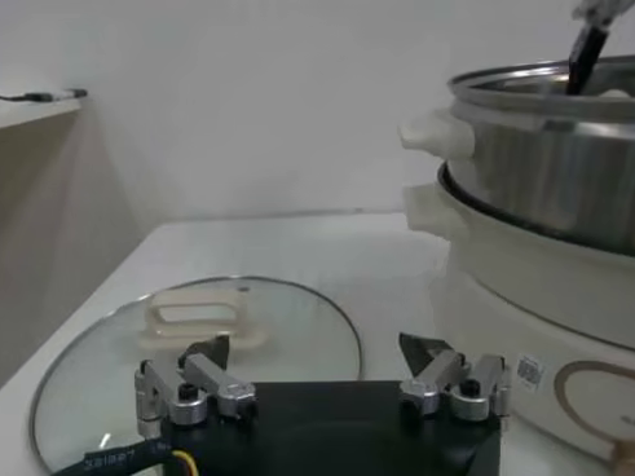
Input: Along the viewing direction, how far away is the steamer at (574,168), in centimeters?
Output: 22.1 centimetres
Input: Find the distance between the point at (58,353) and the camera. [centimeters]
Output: 40.0 centimetres
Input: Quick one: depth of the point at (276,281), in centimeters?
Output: 50.5 centimetres
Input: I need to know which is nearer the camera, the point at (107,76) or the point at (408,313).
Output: The point at (408,313)
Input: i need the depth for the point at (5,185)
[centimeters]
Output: 69.0 centimetres
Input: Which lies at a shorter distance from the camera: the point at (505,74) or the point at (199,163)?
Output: The point at (505,74)
